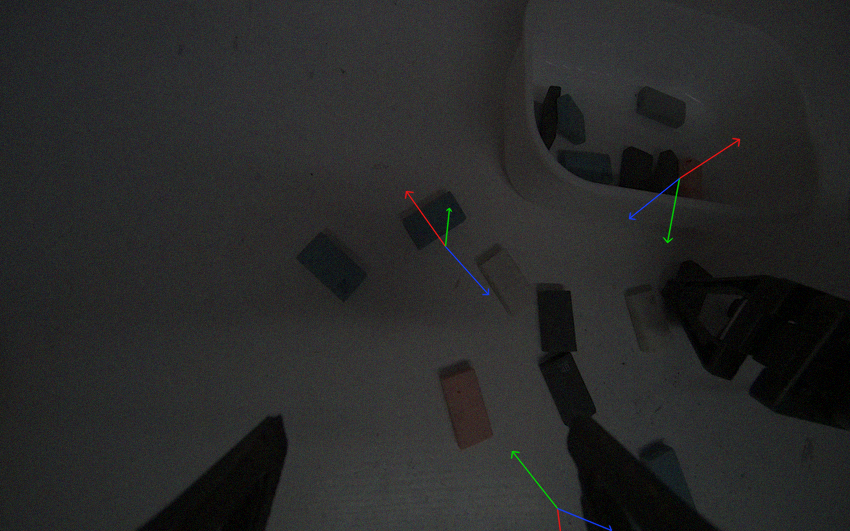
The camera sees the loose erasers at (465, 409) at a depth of 20.6 cm.
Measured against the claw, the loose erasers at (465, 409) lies right.
